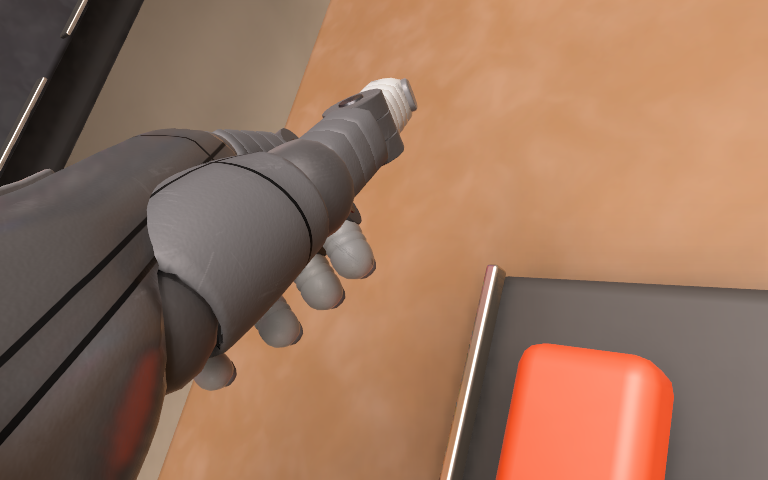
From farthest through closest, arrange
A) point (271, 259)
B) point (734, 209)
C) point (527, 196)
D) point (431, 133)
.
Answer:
1. point (431, 133)
2. point (527, 196)
3. point (734, 209)
4. point (271, 259)

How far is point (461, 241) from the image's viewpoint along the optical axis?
11.91 inches

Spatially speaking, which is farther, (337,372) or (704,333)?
(337,372)

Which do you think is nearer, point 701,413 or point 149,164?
point 149,164

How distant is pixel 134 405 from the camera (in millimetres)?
63

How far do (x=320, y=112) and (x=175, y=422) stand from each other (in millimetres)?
1397

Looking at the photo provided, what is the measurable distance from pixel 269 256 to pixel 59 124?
30.22 inches

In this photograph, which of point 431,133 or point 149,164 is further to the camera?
point 431,133

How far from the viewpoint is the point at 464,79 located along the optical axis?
1.150ft

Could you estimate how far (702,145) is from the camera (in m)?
0.24

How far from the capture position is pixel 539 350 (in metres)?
0.17

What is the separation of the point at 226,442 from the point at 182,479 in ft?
0.14

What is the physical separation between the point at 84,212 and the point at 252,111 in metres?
1.78

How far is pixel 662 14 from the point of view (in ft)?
0.93

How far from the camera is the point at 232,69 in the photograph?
1.72 m

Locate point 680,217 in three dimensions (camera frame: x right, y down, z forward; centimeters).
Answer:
(12.2, -0.9, 23.8)

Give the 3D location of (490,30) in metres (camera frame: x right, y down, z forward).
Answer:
(0.065, -0.128, 0.354)

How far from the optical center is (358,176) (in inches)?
4.37

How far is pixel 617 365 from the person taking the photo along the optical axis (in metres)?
0.16

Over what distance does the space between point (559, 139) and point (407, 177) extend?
9.4 cm

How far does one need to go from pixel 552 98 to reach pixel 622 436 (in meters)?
0.20

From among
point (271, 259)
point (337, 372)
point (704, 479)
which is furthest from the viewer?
point (337, 372)

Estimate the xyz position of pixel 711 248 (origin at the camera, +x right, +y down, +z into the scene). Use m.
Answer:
(0.127, 0.003, 0.226)
